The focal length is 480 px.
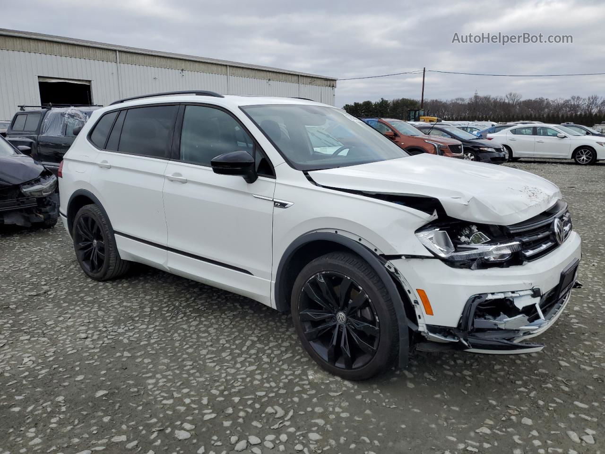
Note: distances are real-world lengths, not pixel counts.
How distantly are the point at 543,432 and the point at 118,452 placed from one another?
84.3 inches

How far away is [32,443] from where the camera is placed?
241 centimetres

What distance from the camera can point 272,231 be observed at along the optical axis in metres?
3.10

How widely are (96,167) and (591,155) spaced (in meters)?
17.8

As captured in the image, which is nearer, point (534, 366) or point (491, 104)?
point (534, 366)

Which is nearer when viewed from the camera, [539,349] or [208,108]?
[539,349]

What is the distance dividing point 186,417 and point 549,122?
5967 cm

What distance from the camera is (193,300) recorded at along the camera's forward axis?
4277 millimetres

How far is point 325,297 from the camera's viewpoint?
291 centimetres

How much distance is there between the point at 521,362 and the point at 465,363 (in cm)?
37

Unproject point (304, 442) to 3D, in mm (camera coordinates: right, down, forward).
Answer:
(8, 1091, 2410)

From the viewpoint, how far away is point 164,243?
12.7ft

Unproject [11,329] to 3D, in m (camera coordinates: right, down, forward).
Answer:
(-2.27, 0.80, 3.72)

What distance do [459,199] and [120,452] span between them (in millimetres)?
2141

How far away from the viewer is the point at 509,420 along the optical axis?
2.55 meters

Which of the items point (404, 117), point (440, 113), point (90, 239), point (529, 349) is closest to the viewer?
point (529, 349)

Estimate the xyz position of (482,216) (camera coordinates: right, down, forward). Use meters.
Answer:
(0.95, -0.05, 2.51)

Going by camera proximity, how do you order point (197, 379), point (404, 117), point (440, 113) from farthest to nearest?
point (440, 113) → point (404, 117) → point (197, 379)

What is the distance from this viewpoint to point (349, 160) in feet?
11.1

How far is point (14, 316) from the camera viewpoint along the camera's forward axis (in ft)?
13.1

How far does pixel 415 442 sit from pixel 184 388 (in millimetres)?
1387

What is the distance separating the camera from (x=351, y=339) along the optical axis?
288cm

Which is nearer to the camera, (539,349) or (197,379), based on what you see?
(539,349)
